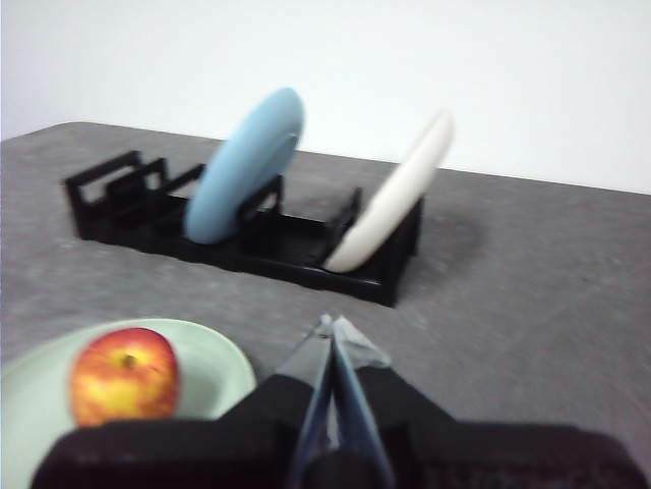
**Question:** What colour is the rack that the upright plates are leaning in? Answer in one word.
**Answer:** Black

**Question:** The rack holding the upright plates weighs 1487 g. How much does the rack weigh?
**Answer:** The rack weighs 1487 g.

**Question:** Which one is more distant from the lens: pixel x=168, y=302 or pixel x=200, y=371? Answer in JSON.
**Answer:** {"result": "pixel x=168, y=302"}

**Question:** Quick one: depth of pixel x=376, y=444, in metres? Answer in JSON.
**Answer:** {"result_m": 0.075}

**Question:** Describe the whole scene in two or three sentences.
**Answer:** A red and yellow apple sits on a pale green plate at the lower left of a grey surface. Behind it, a slotted rack holds a blue plate and a white plate leaning on edge. A plain pale background is visible beyond the surface.

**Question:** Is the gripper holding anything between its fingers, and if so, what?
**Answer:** No, the gripper's fingers look closed with nothing held between them.

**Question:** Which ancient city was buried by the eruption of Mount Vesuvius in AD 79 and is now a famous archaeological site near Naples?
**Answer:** The city was Pompeii.

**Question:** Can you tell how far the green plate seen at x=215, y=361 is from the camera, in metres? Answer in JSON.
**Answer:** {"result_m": 0.377}

